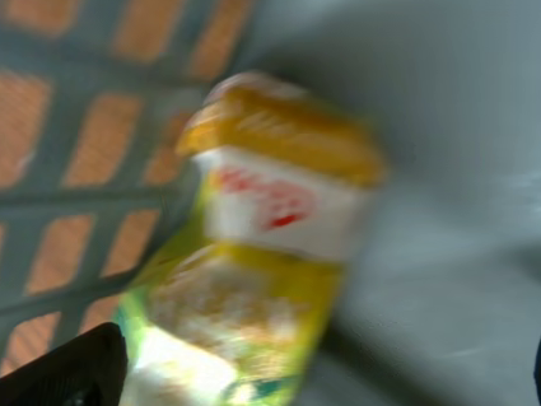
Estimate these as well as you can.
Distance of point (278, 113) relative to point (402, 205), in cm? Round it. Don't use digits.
five centimetres
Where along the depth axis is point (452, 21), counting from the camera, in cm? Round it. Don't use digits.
eleven centimetres
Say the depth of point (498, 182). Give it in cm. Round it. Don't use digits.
eleven centimetres
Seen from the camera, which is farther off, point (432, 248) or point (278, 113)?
point (432, 248)
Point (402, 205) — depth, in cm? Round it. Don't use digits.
twelve centimetres
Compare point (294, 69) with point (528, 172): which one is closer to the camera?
point (528, 172)
